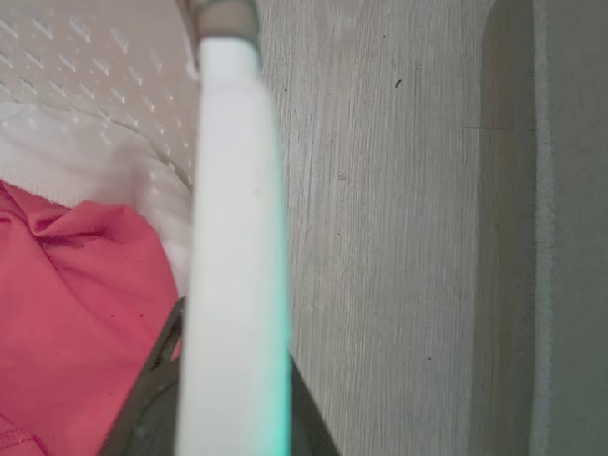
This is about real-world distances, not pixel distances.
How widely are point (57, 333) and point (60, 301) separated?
0.036 feet

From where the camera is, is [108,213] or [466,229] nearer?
[108,213]

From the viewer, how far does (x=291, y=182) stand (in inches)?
13.89

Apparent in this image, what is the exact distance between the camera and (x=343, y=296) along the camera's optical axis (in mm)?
337

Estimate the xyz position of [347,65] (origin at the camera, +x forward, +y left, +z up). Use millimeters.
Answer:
(374, -35, 141)

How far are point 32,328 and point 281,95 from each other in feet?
0.960

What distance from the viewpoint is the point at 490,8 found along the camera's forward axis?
387mm

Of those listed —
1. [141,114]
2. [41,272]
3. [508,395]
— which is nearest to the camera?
[41,272]

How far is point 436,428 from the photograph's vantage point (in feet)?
1.056

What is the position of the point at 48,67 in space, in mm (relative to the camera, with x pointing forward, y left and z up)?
(135, 92, 59)

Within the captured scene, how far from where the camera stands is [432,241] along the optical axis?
34.9 cm

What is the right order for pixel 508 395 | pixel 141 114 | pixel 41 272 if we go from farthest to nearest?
1. pixel 508 395
2. pixel 141 114
3. pixel 41 272

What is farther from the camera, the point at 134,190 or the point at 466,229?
the point at 466,229

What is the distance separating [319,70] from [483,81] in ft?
0.433

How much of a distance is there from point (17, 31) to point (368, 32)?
0.315 m

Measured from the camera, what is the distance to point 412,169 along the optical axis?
359 mm

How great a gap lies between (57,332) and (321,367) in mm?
232

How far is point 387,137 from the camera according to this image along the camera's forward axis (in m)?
0.363

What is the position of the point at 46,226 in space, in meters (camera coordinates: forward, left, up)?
(0.137, 0.095, 0.001)

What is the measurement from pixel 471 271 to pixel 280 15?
272 mm

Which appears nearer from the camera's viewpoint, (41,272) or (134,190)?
(41,272)

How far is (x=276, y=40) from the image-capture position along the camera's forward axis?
375 mm

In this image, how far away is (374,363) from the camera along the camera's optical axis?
32.8 centimetres
